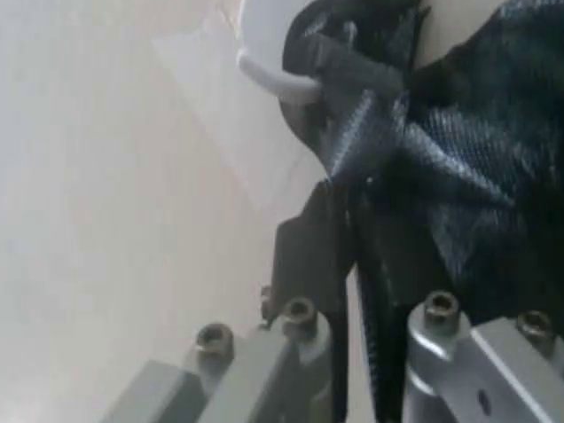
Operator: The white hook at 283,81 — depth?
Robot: 123 millimeters
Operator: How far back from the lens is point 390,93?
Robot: 122 millimeters
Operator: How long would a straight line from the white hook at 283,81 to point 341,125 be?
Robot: 20 millimeters
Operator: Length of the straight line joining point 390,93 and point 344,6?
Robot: 26 millimeters
